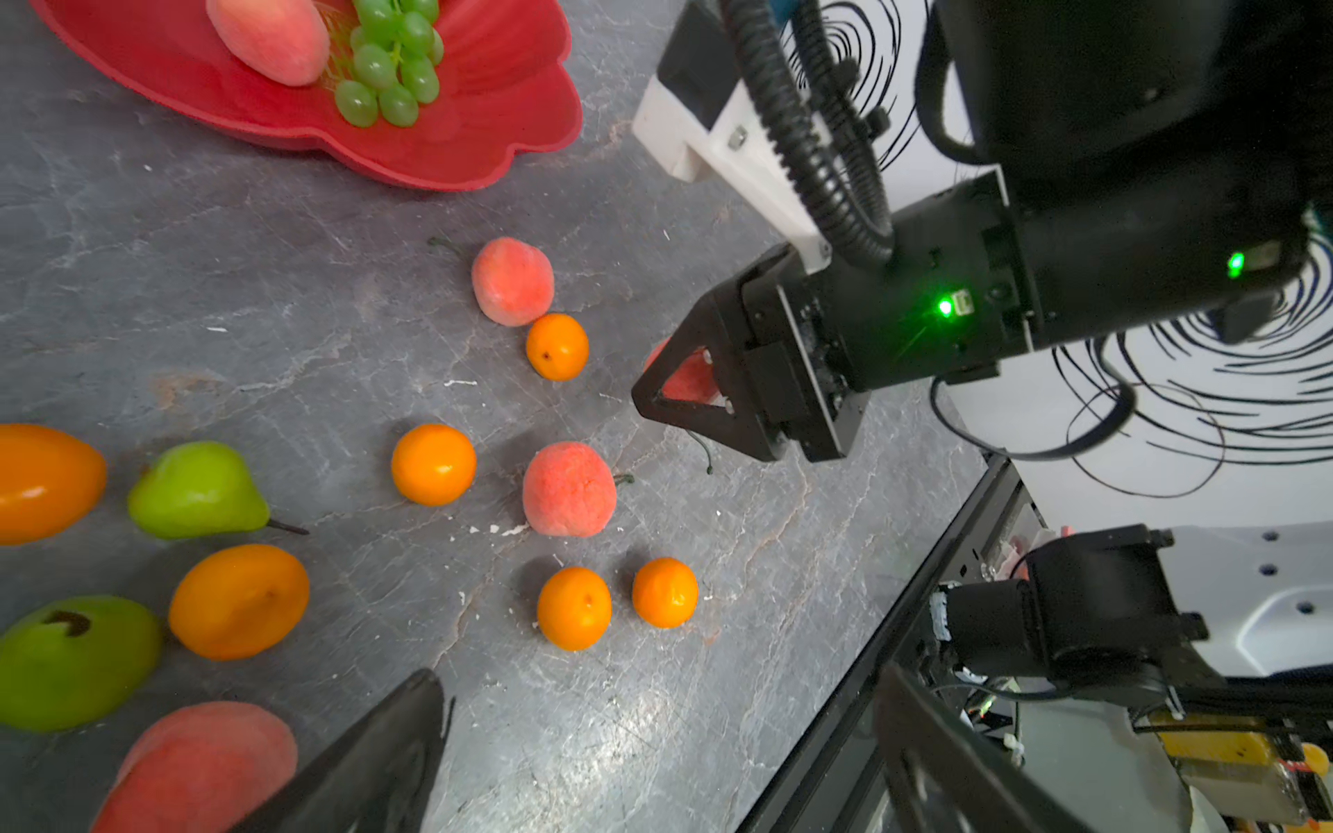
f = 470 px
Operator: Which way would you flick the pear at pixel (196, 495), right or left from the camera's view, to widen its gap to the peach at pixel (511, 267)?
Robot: Left
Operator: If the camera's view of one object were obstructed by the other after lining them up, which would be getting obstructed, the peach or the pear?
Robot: The peach
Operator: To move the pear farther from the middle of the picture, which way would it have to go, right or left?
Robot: Left
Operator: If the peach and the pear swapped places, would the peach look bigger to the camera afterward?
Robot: Yes
